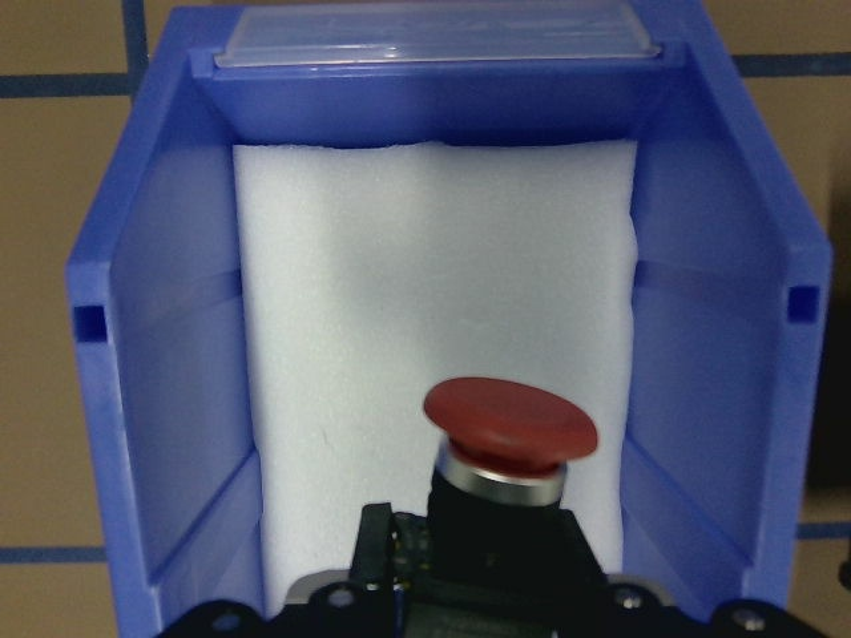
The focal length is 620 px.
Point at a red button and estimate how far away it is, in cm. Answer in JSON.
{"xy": [507, 425], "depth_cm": 14.0}
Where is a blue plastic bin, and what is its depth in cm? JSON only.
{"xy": [196, 508], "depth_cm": 22.5}
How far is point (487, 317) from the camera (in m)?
0.263
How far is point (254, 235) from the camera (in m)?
0.258
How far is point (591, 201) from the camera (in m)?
0.257
